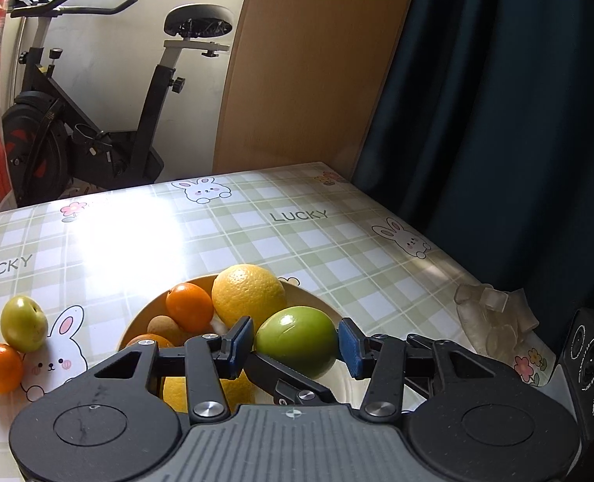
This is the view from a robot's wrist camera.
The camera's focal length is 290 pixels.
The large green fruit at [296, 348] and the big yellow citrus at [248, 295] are 8.3 cm apart.
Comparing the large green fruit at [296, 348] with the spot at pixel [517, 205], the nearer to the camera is the large green fruit at [296, 348].
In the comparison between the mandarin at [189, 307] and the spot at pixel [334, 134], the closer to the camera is the mandarin at [189, 307].
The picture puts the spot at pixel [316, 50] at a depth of 47.2 cm.
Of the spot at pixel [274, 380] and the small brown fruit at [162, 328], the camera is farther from the small brown fruit at [162, 328].
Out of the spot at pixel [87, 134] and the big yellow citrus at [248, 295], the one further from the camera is the spot at pixel [87, 134].
